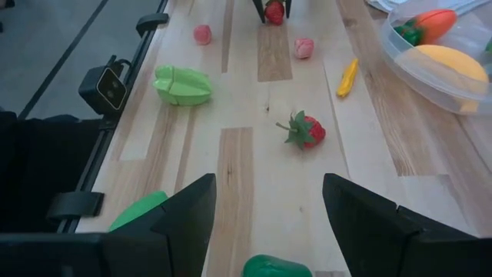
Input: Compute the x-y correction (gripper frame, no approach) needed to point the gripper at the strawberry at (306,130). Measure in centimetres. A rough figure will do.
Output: 5 cm to the right, 2 cm down
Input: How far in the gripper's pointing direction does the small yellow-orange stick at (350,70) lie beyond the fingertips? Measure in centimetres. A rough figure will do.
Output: ~23 cm
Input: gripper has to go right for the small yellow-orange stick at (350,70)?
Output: yes
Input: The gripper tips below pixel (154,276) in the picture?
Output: no
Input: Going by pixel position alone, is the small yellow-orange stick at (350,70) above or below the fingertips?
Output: above
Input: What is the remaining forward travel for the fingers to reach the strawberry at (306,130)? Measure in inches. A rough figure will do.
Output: ~5 in
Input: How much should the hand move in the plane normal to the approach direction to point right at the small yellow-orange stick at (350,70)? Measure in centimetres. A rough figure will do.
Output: 12 cm to the right, 3 cm up
